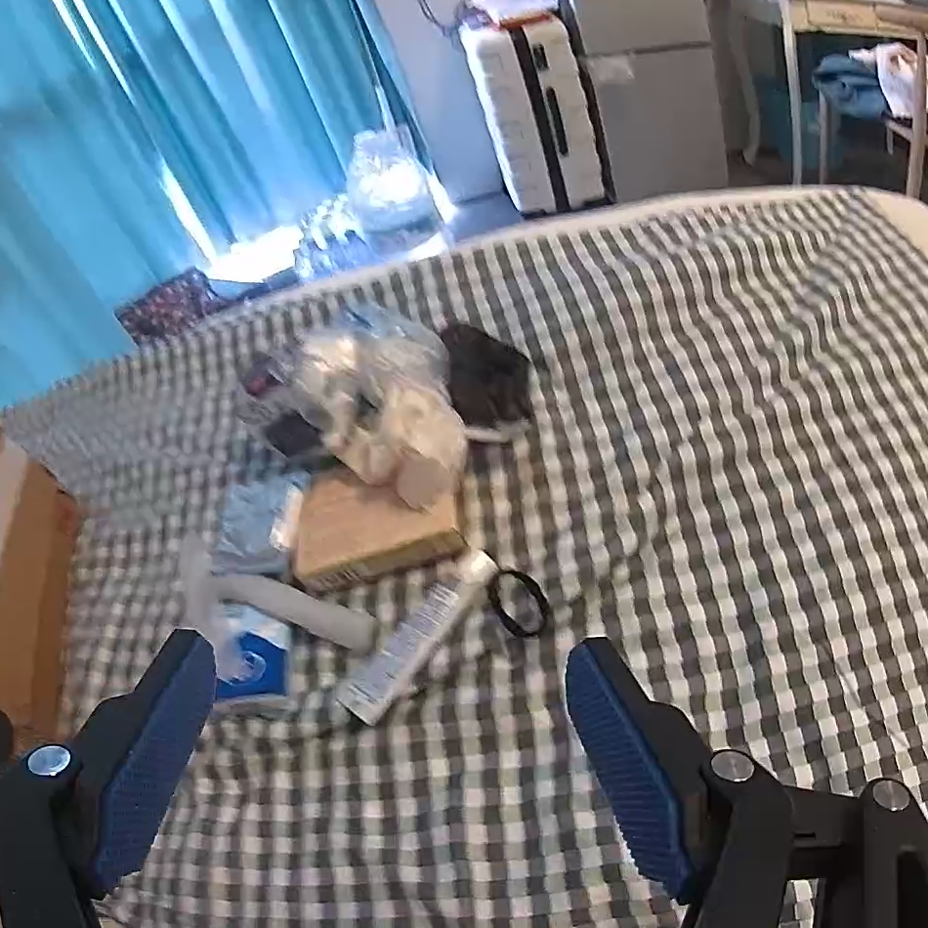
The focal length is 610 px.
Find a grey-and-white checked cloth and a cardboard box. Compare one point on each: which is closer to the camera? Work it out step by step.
Grey-and-white checked cloth: at (785, 477), depth ≈ 30.0 cm
Cardboard box: at (357, 529), depth ≈ 35.4 cm
Depths: 30.0 < 35.4
Closer: grey-and-white checked cloth
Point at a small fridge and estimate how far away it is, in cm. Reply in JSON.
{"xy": [634, 10], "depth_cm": 108.1}
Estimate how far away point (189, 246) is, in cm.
195.7
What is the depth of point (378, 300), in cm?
49.3
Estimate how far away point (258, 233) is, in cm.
209.9
